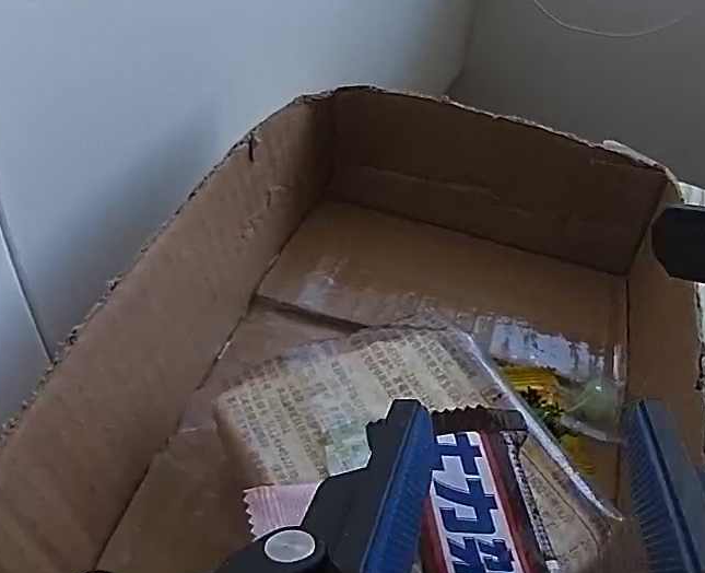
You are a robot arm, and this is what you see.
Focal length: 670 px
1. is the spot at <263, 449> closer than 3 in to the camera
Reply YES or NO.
NO
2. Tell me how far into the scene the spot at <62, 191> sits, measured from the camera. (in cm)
Estimated at 21.9 cm.
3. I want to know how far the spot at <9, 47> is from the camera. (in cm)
The spot at <9, 47> sits about 17.2 cm away.
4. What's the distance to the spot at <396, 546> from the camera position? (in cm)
About 9.0 cm from the camera.
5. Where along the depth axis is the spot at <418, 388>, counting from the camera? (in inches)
7.7 in or so.
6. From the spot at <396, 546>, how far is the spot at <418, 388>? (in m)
roughly 0.106 m
